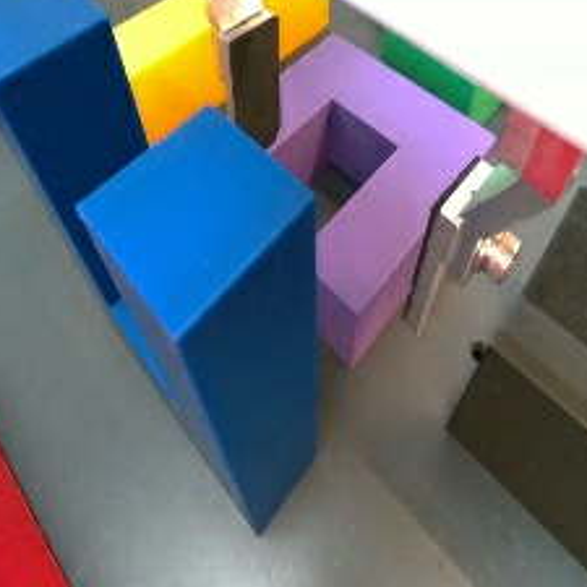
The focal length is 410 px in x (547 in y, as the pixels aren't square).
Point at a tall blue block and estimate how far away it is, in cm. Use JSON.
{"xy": [207, 243], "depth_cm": 6.6}
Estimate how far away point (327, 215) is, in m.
0.20
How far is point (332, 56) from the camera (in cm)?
21.4
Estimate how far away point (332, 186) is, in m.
0.21
